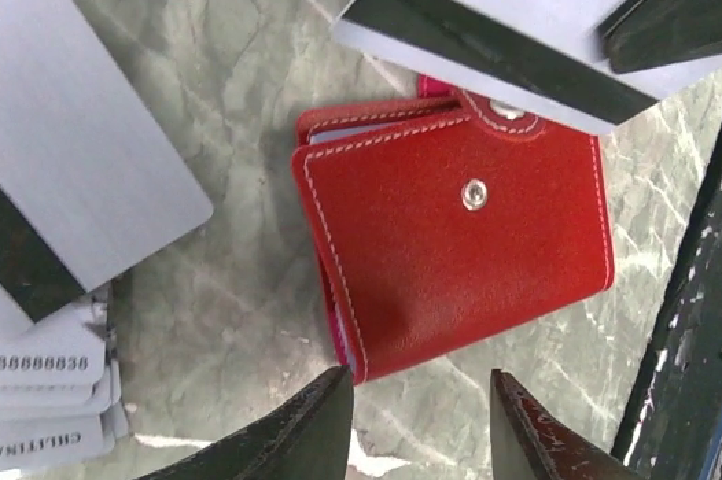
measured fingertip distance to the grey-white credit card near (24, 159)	10.2 cm
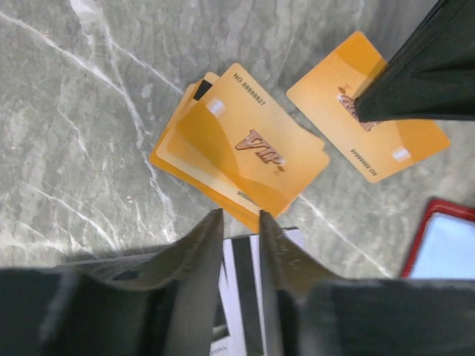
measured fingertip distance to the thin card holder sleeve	19.5 cm
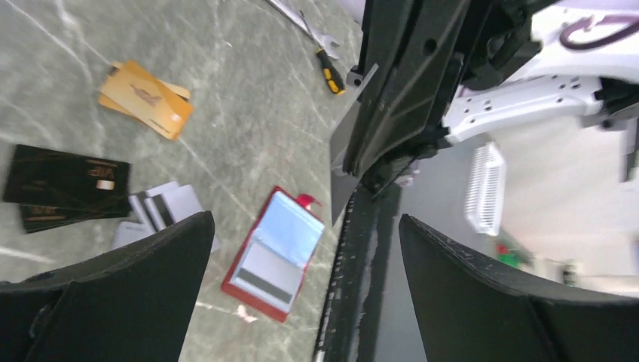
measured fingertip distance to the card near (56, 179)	28.7 cm
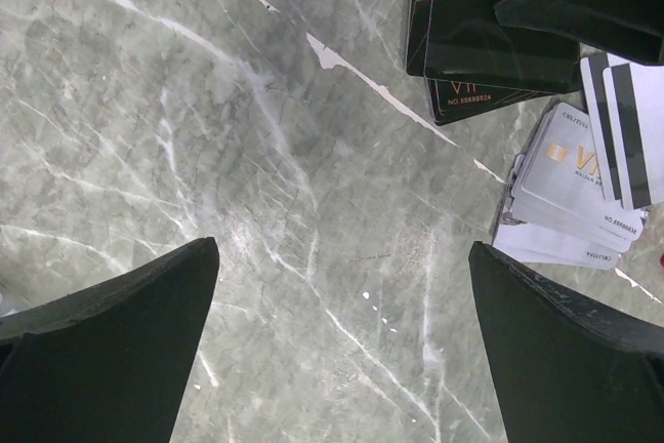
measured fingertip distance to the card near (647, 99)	21.9 cm
